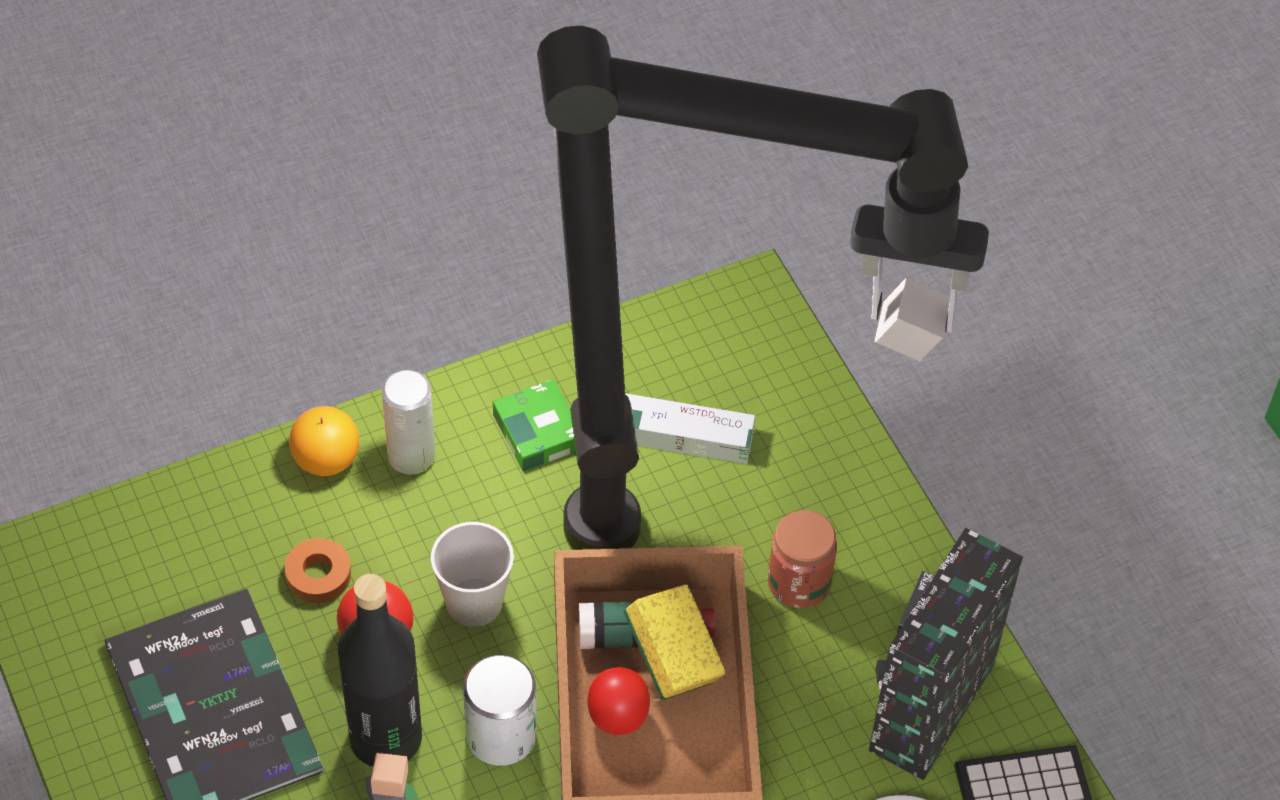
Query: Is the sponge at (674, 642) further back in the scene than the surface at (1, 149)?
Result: No.
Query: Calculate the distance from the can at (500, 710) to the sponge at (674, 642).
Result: 0.20 m.
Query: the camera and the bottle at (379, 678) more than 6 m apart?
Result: No.
